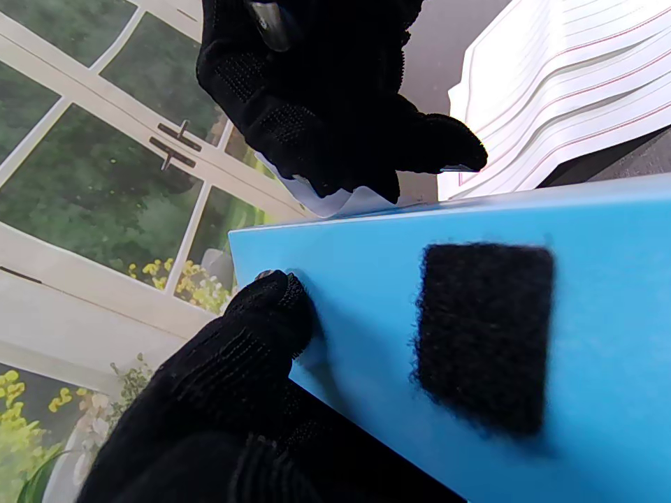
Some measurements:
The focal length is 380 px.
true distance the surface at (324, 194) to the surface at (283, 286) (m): 0.069
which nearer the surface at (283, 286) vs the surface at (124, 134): surface at (283, 286)
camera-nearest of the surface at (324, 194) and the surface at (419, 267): surface at (419, 267)
